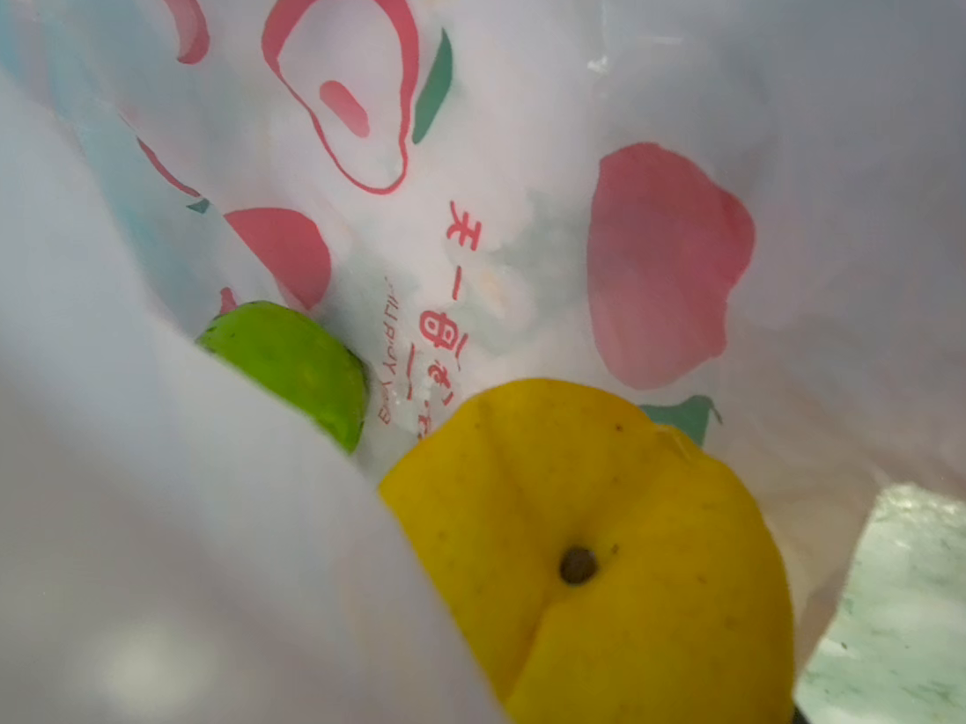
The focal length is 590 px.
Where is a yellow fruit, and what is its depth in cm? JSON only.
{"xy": [663, 698], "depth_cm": 6.6}
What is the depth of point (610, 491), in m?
0.084
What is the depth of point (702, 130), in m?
0.108
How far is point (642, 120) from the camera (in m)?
0.113
